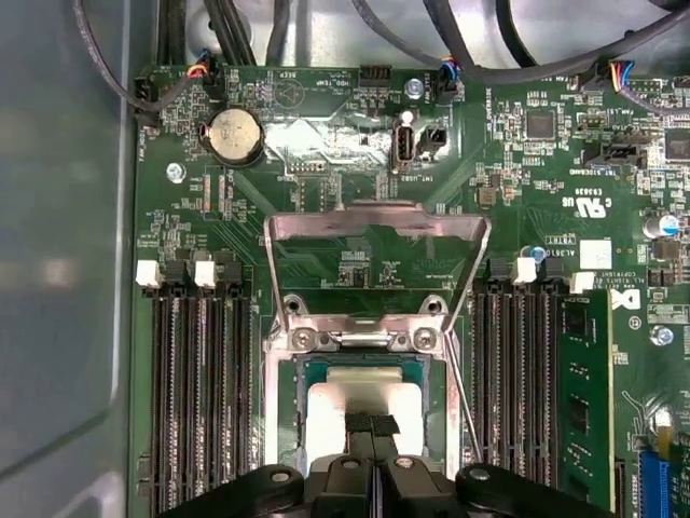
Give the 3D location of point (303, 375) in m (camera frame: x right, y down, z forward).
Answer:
(-0.016, 0.042, 0.162)

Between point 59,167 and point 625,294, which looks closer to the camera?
point 59,167

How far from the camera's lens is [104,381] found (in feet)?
0.494

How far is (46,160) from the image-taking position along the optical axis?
0.120 m

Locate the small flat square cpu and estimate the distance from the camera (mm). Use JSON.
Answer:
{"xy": [330, 416], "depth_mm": 157}

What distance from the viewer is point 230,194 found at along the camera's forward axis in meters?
0.168

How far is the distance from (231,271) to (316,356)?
1.79 inches

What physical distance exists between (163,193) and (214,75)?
49 mm

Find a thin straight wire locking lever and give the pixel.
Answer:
(466,406)

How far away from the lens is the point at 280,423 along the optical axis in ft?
0.538

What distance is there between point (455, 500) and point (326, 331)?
0.081 metres

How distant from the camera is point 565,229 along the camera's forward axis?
0.172 metres

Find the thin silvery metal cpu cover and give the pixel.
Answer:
[377,225]

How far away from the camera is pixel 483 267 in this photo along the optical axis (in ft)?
0.551

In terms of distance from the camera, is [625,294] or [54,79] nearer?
[54,79]

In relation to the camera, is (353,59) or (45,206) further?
(353,59)

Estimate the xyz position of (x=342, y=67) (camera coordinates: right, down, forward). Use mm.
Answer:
(-1, -80, 172)

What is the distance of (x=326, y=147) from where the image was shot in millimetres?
170

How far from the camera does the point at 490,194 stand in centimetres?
17.0

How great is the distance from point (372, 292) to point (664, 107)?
144 mm
